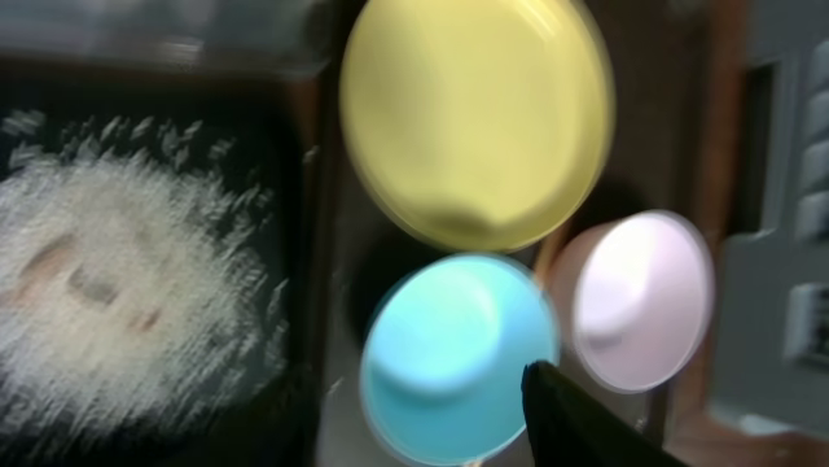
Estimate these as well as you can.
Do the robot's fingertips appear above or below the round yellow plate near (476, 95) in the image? In the image, the robot's fingertips are below the round yellow plate near (476, 95).
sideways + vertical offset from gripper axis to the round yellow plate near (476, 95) You'd move 3.8 cm to the right and 3.2 cm up.
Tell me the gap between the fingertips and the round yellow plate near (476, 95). 22.5 cm, roughly.
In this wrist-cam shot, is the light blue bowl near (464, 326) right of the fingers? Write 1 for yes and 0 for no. 1
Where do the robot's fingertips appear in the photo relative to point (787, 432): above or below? In the photo, the robot's fingertips are above point (787, 432).
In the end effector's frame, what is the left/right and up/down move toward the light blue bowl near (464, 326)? In the gripper's own frame, pointing the fingers straight at the light blue bowl near (464, 326) calls for a shift of 3.2 cm to the right and 11.0 cm down.
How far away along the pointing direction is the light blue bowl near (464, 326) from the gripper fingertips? Estimated 15.9 cm.
